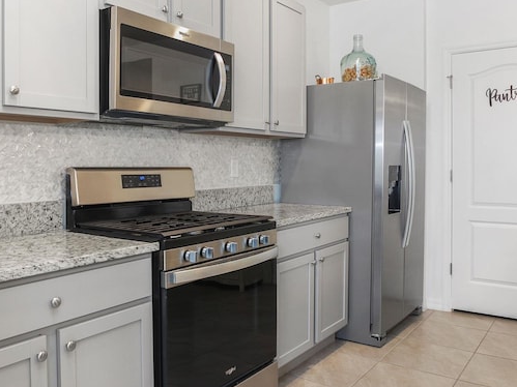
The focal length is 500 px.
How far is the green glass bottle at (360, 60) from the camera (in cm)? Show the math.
Edges: (358, 34), (358, 80)
Actual span ≈ 32.3 cm
Span in the image = 80 − 34 = 46 px
Depth = focal length × actual span ÷ span in the image = 500 × 32.3 ÷ 46 = 351.1 cm
